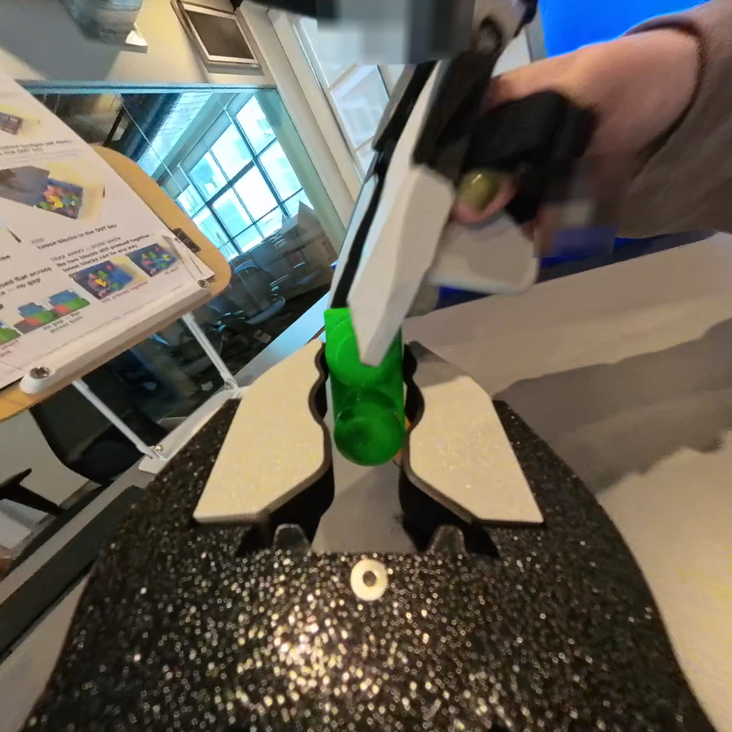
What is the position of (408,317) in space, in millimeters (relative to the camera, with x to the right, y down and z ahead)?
(60, -67, 427)

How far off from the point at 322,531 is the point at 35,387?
294 mm

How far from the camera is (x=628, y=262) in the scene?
0.946 ft

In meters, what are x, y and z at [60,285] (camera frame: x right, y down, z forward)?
(-0.322, -0.085, 0.324)

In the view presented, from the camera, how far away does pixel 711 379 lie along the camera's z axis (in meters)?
0.162

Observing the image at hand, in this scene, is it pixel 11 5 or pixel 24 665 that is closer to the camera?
pixel 24 665

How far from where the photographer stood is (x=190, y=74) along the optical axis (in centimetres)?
273.9

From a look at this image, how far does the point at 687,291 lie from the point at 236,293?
12.487 ft

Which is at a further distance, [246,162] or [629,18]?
[246,162]

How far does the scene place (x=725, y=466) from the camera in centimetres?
13.0

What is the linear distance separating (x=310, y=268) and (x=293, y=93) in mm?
1954

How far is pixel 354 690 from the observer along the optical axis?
3.9 cm

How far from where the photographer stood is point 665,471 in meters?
0.138

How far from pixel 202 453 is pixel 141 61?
380.6cm

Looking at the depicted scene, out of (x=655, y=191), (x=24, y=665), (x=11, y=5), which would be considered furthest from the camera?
(x=11, y=5)

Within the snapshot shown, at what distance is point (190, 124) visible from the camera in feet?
12.828

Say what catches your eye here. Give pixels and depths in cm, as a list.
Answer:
- stand (99,257): 35.5 cm
- green mega block (366,419): 10.8 cm

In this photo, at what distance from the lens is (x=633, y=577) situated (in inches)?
2.12
